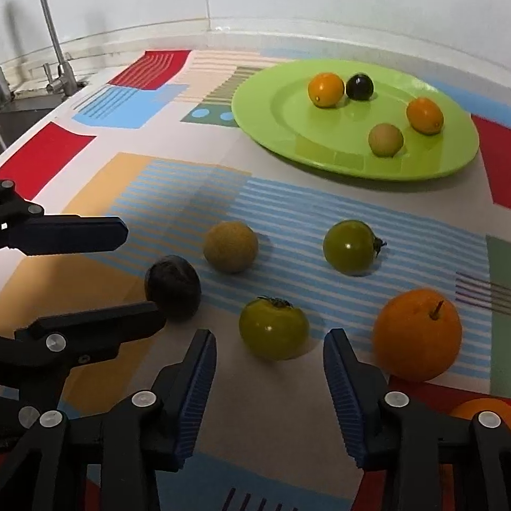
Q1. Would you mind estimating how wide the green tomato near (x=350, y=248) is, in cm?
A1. 2.8

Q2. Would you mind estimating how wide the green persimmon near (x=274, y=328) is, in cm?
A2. 3.0

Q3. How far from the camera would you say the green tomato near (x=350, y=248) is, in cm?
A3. 15.4

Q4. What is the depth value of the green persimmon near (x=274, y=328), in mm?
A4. 127

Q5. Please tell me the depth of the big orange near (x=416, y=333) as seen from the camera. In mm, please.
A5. 114

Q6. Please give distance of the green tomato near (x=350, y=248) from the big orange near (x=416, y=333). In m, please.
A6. 0.055

